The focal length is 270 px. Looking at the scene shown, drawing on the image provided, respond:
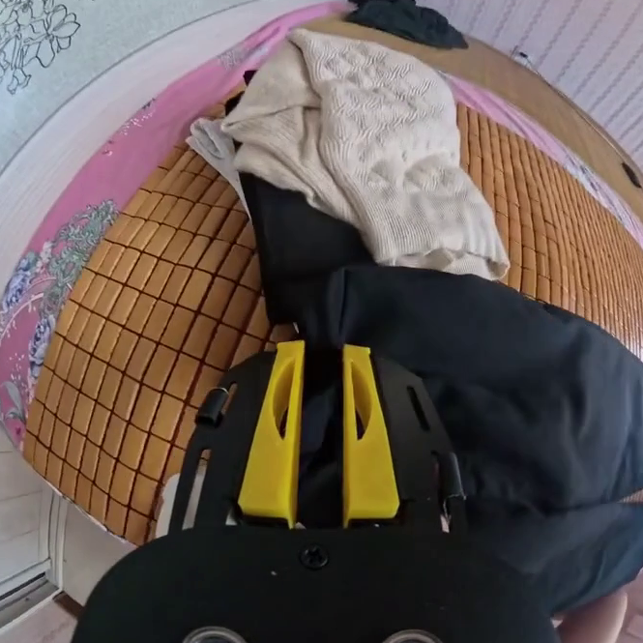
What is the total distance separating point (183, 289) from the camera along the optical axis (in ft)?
0.831

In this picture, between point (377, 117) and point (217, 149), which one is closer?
point (377, 117)

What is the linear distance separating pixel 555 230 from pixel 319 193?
42.5cm

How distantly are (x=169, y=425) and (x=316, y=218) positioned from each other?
0.730ft

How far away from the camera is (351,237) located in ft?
0.733

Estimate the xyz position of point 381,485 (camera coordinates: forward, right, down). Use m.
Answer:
(0.062, 0.016, 0.043)

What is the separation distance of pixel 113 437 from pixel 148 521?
89 millimetres

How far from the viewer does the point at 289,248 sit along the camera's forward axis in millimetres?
216

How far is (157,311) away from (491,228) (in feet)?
1.173

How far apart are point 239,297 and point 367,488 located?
22.5cm

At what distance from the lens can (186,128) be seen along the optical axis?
1.081ft

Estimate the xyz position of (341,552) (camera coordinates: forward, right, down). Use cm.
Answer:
(4.3, 0.4, 4.7)

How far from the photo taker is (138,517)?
183mm

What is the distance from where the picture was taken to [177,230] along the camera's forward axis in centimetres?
27.4

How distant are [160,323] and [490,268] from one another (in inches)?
13.80

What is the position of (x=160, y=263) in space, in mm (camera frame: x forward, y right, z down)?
(260, -171, -64)

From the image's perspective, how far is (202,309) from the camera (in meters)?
0.248

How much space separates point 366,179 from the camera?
0.207 m

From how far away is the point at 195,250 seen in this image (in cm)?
26.7

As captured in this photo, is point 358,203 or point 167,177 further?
point 167,177

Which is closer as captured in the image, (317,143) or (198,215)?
(317,143)
